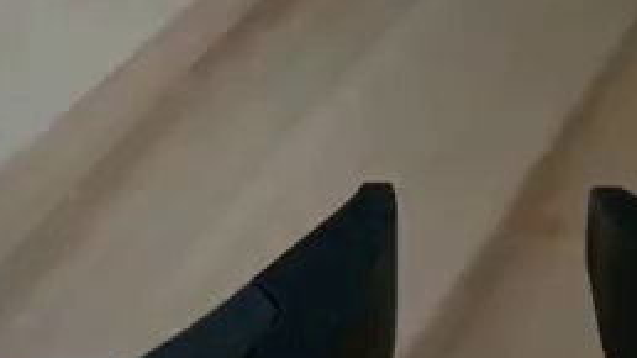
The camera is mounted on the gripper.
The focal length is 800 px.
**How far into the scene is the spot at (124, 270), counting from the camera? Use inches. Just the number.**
6.4

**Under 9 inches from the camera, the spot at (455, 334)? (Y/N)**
Y

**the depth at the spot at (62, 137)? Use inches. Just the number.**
7.1

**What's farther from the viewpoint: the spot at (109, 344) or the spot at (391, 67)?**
spot at (391, 67)

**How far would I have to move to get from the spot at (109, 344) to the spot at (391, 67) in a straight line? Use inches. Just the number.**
3.2

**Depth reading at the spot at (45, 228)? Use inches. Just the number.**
6.6

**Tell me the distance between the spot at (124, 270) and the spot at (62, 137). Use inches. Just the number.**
1.4

